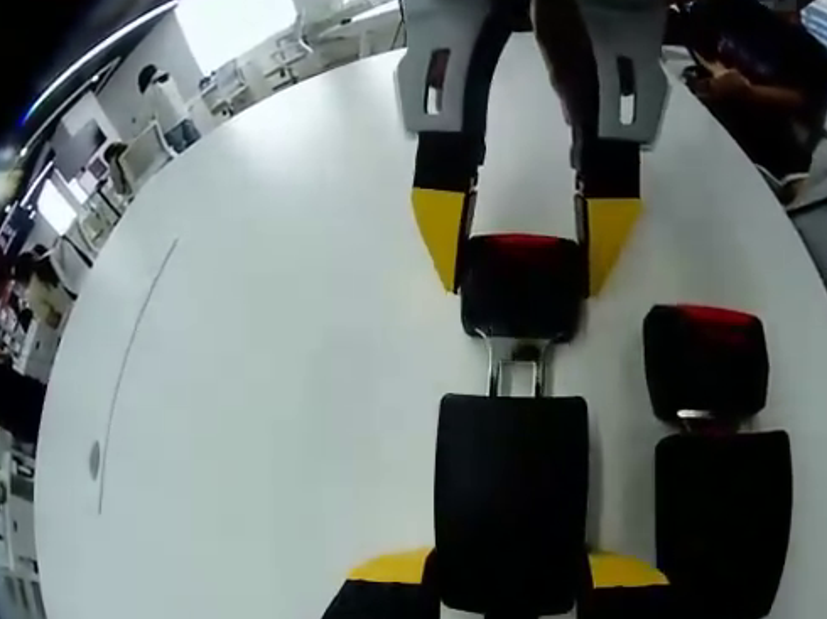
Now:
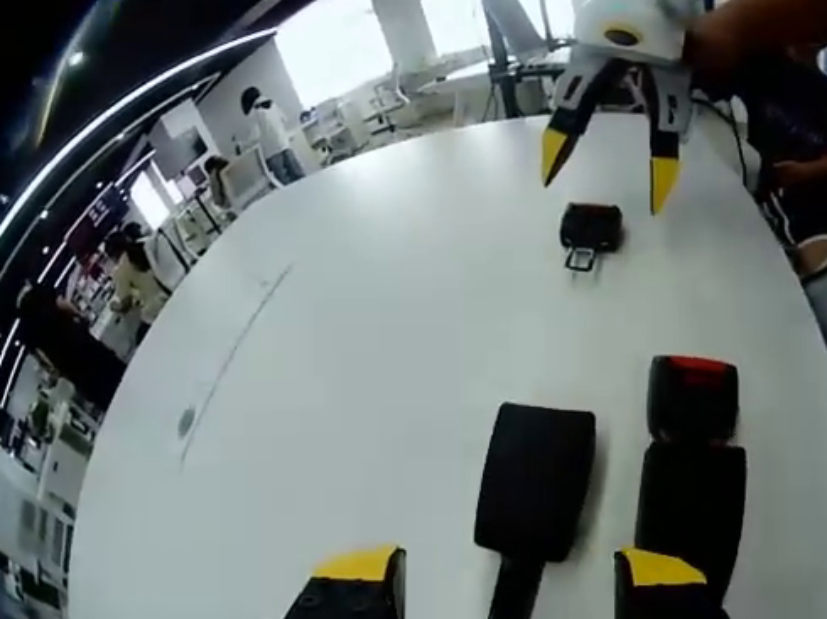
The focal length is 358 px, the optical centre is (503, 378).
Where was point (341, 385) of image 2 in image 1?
[240, 382]
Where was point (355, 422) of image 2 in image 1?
[264, 434]
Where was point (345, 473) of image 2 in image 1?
[267, 509]
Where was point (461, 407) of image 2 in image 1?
[404, 393]
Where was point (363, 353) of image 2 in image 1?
[261, 332]
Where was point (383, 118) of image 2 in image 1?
[286, 71]
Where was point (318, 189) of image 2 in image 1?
[209, 146]
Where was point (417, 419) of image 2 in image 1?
[345, 419]
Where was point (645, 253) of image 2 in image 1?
hidden
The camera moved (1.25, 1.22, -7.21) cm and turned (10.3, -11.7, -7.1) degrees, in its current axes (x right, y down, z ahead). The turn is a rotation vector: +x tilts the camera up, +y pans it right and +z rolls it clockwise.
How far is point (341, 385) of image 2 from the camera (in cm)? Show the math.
Same point in image 1: (240, 382)
Lens distortion: too large to triangulate
Estimated depth ≈ 26.0 cm
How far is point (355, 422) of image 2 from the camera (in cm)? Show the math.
Same point in image 1: (264, 434)
Lens distortion: too large to triangulate
Estimated depth ≈ 23.8 cm
